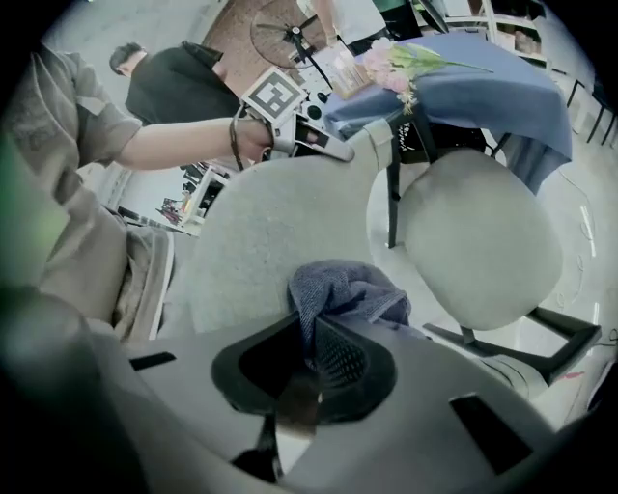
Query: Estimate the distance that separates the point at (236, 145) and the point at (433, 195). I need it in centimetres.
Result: 45.0 centimetres.
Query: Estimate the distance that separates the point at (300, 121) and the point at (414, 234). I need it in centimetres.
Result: 34.6 centimetres.
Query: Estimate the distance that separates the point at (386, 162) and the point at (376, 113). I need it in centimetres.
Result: 12.4 centimetres.
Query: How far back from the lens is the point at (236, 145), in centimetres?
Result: 19.0 centimetres.
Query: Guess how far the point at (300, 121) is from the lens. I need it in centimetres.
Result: 17.6 centimetres.
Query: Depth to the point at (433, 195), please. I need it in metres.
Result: 0.304 metres.
